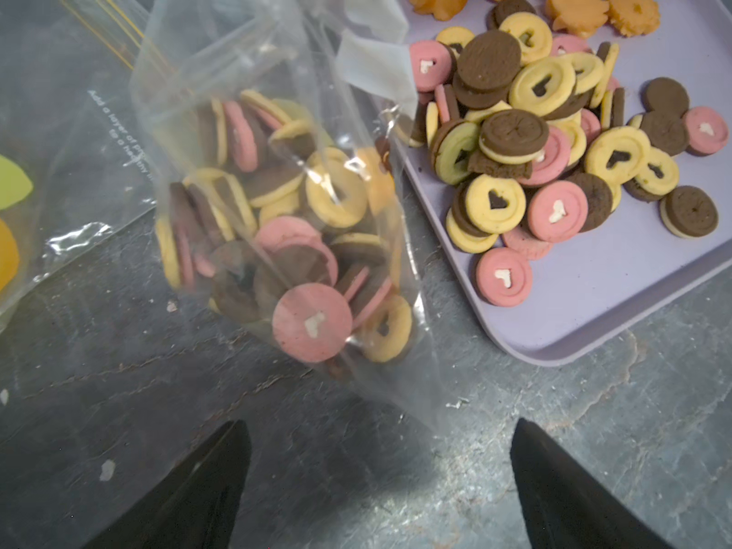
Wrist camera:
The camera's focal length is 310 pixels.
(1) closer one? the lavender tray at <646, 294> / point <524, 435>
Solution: Point <524, 435> is nearer the lens.
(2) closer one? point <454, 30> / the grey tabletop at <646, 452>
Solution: The grey tabletop at <646, 452> is nearer the lens.
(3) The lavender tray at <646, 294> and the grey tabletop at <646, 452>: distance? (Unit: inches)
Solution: Somewhere around 3.1 inches.
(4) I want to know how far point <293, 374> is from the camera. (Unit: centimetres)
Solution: 15.8 centimetres, roughly.
